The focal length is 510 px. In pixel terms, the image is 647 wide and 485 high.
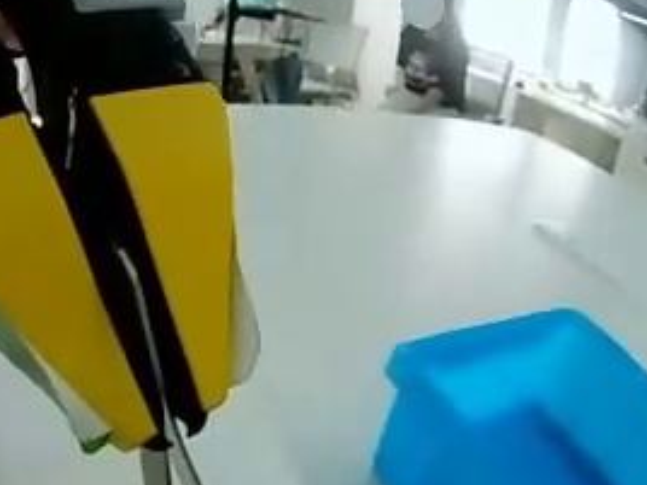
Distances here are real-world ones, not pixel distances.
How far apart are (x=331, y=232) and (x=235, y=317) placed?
310 millimetres

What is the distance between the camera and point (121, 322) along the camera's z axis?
60mm

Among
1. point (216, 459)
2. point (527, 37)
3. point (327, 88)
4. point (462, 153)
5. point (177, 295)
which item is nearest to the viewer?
point (177, 295)

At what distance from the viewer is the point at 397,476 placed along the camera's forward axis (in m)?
0.168

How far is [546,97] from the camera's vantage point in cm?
288.4

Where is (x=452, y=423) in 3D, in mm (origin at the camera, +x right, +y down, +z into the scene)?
(40, 50, 141)

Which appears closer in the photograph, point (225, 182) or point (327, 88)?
point (225, 182)

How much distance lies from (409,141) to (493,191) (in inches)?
7.13

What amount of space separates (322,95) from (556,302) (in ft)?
10.195

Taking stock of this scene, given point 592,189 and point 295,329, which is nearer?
point 295,329

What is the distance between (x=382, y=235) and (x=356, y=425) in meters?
0.205

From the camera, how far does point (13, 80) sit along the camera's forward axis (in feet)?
0.204

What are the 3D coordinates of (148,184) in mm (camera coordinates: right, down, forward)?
(-23, -8, 65)

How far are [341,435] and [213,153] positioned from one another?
156 millimetres

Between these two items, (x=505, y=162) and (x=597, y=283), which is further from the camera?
(x=505, y=162)

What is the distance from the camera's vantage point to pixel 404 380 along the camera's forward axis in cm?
15.8

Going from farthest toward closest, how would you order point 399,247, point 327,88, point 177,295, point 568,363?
point 327,88, point 399,247, point 568,363, point 177,295

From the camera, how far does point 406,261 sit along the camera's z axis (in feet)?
1.163

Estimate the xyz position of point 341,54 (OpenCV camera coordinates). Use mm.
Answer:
(175, -1307, 3393)

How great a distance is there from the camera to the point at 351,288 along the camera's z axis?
1.006 ft

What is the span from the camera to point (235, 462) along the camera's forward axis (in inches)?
6.81

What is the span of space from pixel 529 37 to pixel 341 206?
4.797 m

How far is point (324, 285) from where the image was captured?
0.996 feet
